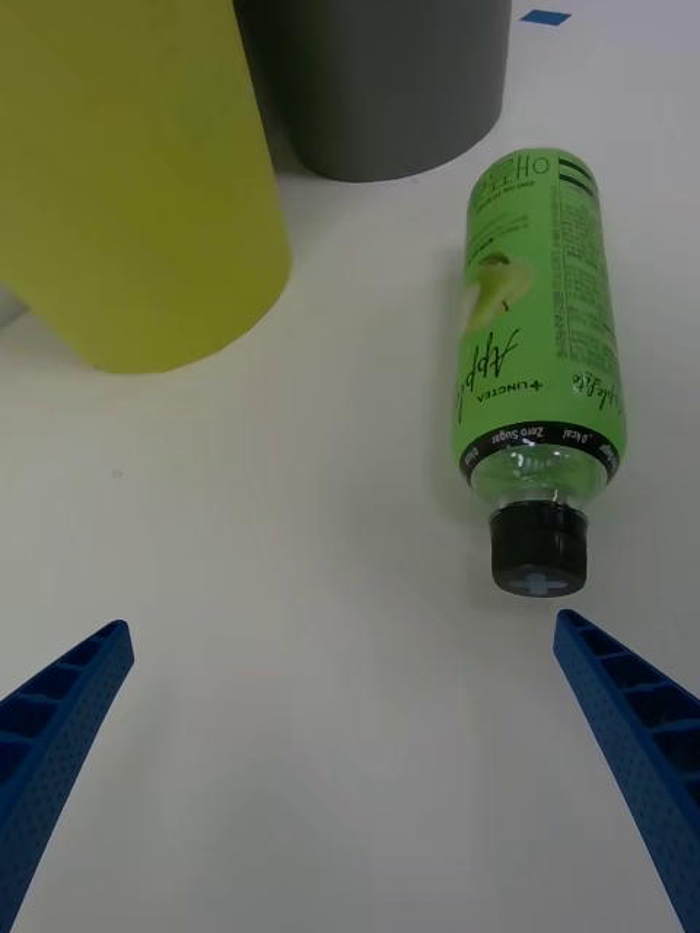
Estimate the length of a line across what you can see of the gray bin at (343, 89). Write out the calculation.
Physical span ≈ 15.1 cm
Opposite edges: (273, 90), (502, 90)
Apparent span = 502 - 273 = 229 px
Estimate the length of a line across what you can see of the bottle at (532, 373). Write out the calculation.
Physical span ≈ 5.8 cm
Opposite edges: (457, 373), (619, 373)
Apparent span = 619 - 457 = 162 px
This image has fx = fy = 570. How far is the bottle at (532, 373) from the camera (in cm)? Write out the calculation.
Distance = focal length * physical span / apparent span = 570 * 5.8 / 162 = 20.4 cm
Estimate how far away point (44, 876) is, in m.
0.200
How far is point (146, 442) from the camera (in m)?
0.309
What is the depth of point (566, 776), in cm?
18.1
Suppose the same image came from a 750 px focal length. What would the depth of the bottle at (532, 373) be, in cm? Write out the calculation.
Distance = focal length * physical span / apparent span = 750 * 5.8 / 162 = 26.9 cm
